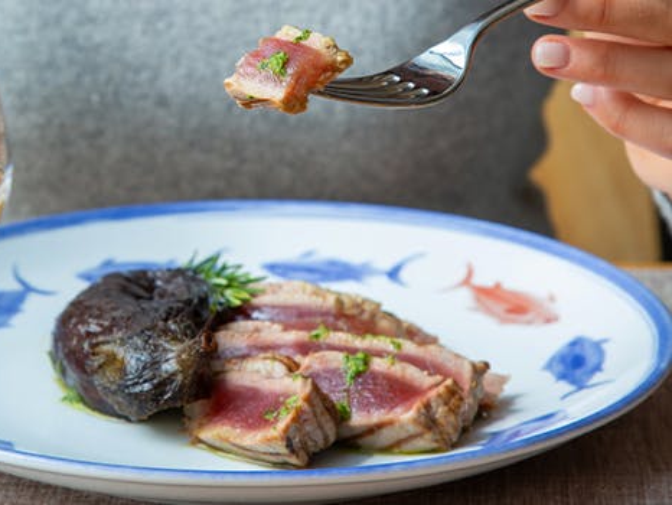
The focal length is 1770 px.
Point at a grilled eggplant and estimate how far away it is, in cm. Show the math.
Location: (137, 342)
Edge pixels: (61, 377), (211, 309)
Span in the image = sqrt((211 - 61)^2 + (377 - 309)^2) = 165 px
True span ≈ 5.7 cm
Distance from the camera = focal length * true span / span in the image = 1770 * 5.7 / 165 = 61.1 cm
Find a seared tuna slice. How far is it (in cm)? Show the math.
Location: (352, 344)
Edge pixels: (217, 329), (485, 375)
Span in the image = sqrt((485 - 217)^2 + (375 - 329)^2) = 272 px
True span ≈ 9.6 cm
Distance from the camera = focal length * true span / span in the image = 1770 * 9.6 / 272 = 62.5 cm
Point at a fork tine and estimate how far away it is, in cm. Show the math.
Location: (374, 95)
Edge pixels: (316, 93), (429, 94)
Span in the image = sqrt((429 - 316)^2 + (94 - 93)^2) = 113 px
True span ≈ 3.8 cm
Distance from the camera = focal length * true span / span in the image = 1770 * 3.8 / 113 = 59.5 cm
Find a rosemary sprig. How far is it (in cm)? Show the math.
Location: (225, 282)
Edge pixels: (191, 258), (250, 297)
Span in the image = sqrt((250 - 191)^2 + (297 - 258)^2) = 71 px
True span ≈ 2.7 cm
Distance from the camera = focal length * true span / span in the image = 1770 * 2.7 / 71 = 67.3 cm
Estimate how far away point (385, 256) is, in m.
0.72
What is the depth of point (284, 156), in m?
0.92
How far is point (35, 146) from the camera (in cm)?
91.9
